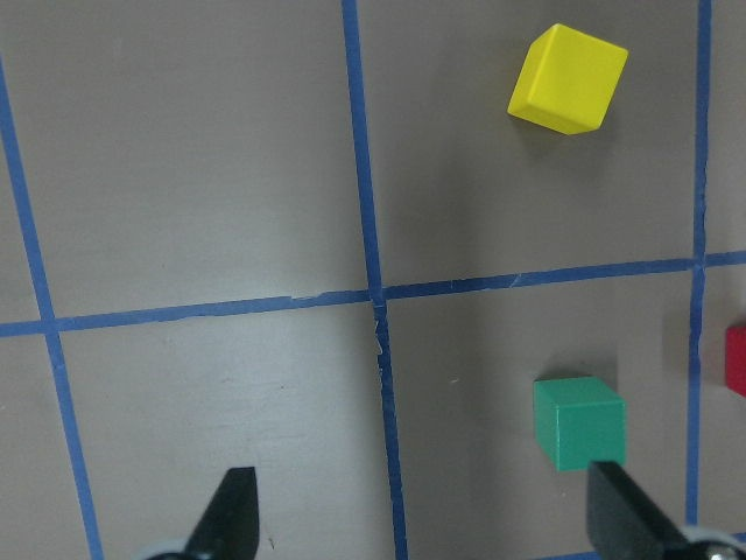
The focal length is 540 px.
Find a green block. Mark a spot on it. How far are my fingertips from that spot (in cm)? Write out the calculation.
Where the fingertips would meet: pixel (418, 476), depth ≈ 16.0 cm
Green block: pixel (578, 413), depth ≈ 36.5 cm
Forward = object depth - fingertip depth = 36.5 - 16.0 = 20.5 cm
Right of the fingertips ≈ 12.4 cm
Down from the fingertips ≈ 3.1 cm
Straight-line distance = √(forward² + right² + down²) = √(20.5² + 12.4² + 3.1²) = 24.2 cm
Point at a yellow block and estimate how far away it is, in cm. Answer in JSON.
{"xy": [571, 72], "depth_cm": 32.7}
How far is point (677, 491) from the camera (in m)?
0.437
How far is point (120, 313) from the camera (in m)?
0.391
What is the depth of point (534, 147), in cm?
38.2
